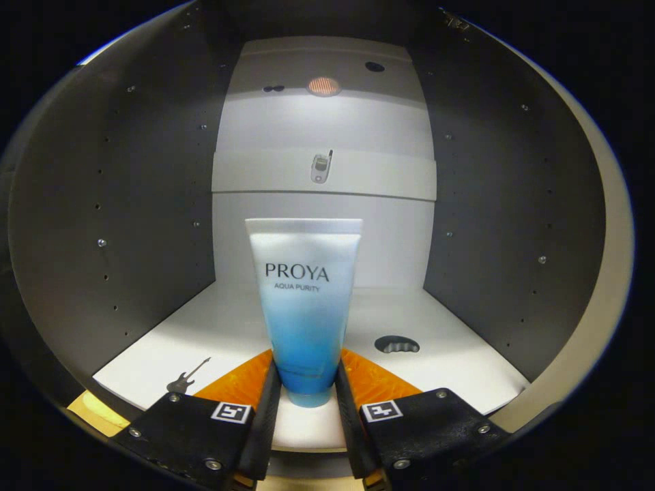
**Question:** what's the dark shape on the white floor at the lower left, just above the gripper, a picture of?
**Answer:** an electric guitar

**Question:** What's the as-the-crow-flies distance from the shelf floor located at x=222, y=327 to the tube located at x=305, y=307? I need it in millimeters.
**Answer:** Approximately 167 millimeters

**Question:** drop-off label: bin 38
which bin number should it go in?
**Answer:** it should go in bin 38.

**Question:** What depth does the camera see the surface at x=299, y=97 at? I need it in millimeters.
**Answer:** Approximately 280 millimeters

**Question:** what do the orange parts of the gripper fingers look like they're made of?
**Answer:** they look like they're made of orange plastic or rubber.

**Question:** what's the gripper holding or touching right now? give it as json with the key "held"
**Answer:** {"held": "blue and white proya tube"}

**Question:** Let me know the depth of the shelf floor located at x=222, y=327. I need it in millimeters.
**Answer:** Approximately 200 millimeters

